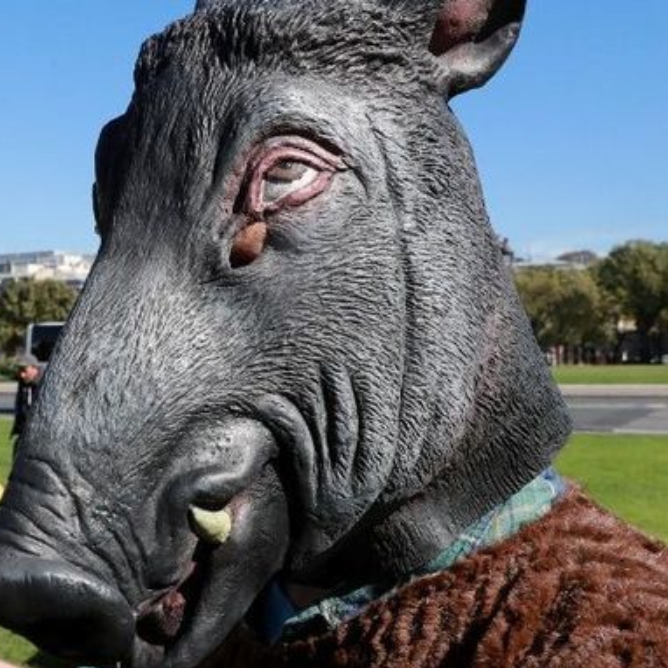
* **measured distance the plaid collar at pixel (446, 558) to the mask mouth at pixel (212, 584):** 15.1 cm
* **lens-to-plaid collar distance:** 101.7 cm
